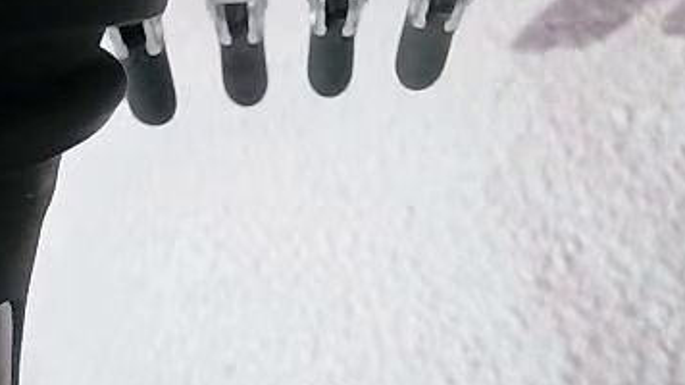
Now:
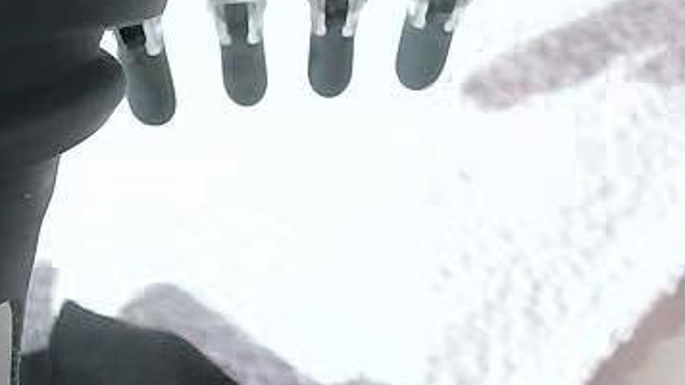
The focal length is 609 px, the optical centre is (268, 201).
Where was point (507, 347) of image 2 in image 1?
out of view
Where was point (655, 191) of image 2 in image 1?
out of view
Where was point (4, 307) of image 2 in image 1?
on the gripper
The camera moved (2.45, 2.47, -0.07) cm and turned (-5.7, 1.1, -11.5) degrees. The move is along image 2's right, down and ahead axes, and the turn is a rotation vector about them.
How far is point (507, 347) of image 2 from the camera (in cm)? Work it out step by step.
In image 1: out of view, so can't triangulate
Depth by eye ~ 20.2 cm
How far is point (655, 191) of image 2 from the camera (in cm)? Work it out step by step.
In image 1: out of view, so can't triangulate
Depth by eye ~ 19.5 cm
